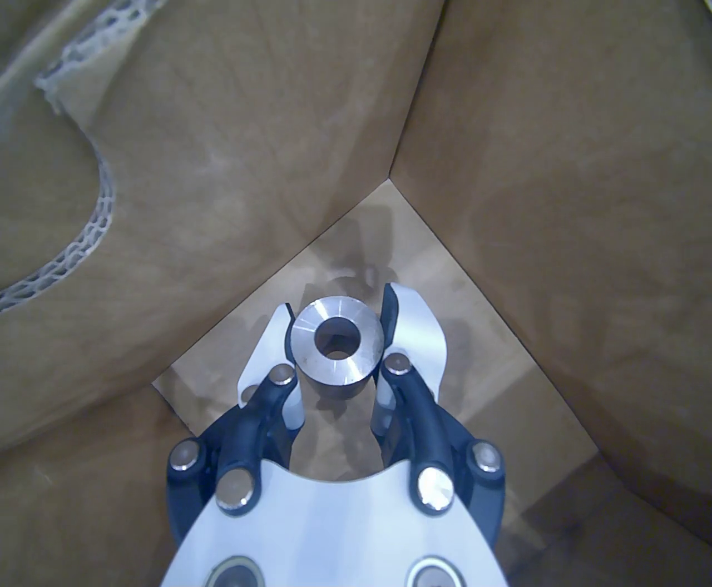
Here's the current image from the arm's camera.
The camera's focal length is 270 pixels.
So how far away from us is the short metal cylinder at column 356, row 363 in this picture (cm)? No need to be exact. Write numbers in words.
ten centimetres
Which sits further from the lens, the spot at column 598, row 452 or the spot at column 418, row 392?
the spot at column 598, row 452
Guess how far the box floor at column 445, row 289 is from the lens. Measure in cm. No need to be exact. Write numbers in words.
nineteen centimetres
